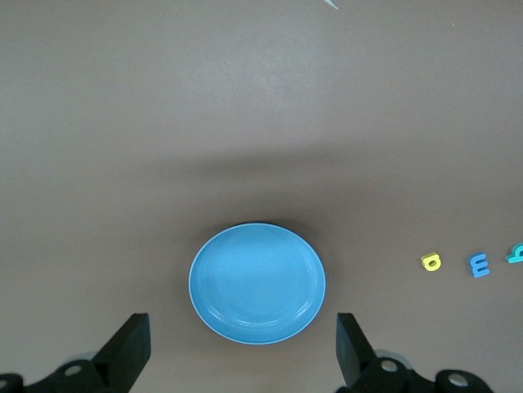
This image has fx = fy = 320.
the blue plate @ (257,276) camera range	0.473 metres
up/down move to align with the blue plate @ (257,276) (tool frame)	down 0.078 metres
